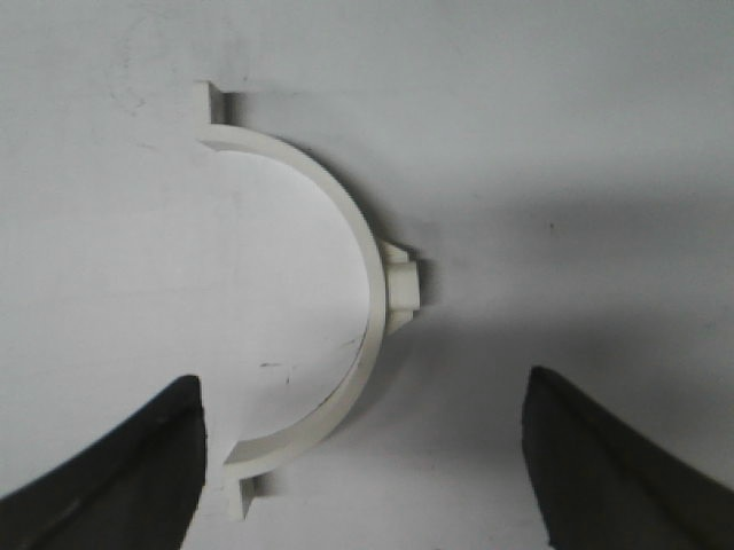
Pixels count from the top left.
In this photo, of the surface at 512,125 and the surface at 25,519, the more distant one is the surface at 512,125.
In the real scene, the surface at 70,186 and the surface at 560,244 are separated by 18.8 centimetres, point to point.
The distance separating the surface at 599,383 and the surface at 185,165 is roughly 17.9 centimetres.
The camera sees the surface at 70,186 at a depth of 21.8 centimetres.
